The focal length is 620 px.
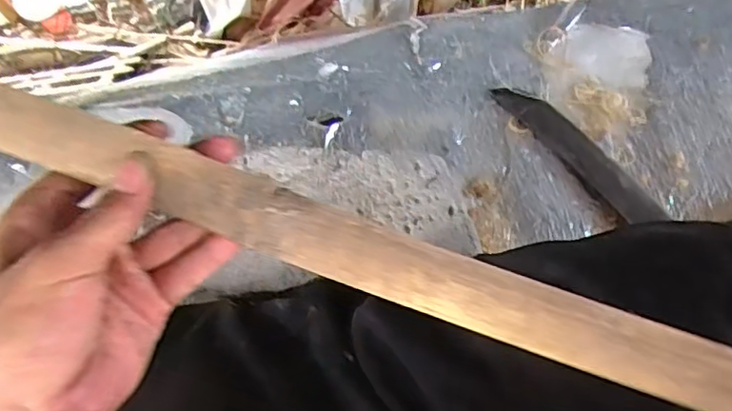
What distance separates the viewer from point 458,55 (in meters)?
0.646

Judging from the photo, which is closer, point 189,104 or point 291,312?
point 291,312

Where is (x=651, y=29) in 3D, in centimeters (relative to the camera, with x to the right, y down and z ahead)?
(29.1, -17.8, 62.0)

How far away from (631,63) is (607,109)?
5.9cm

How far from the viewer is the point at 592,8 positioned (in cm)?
64.8

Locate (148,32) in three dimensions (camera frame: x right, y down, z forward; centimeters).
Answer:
(-44.9, -36.0, 139.4)

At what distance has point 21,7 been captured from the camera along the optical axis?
1466 mm

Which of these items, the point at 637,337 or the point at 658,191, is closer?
the point at 637,337

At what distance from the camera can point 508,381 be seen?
0.326 meters

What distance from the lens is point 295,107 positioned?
635mm

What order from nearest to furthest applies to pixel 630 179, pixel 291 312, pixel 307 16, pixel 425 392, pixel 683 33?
pixel 425 392
pixel 291 312
pixel 630 179
pixel 683 33
pixel 307 16

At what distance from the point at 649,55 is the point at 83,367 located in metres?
0.567

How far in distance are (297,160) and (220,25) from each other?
2.994 ft

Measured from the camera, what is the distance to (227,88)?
661 millimetres

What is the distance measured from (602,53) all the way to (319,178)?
1.075 feet

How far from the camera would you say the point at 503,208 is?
56.7 centimetres

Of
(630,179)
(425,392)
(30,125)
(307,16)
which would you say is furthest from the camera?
(307,16)

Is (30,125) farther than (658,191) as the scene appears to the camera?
No

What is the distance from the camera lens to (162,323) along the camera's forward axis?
0.990ft

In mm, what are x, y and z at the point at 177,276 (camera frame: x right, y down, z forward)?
(-85, 33, 295)

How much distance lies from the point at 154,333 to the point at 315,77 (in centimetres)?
40.6

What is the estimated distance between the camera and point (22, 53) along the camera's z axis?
1.484 m

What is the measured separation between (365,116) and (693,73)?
0.323m
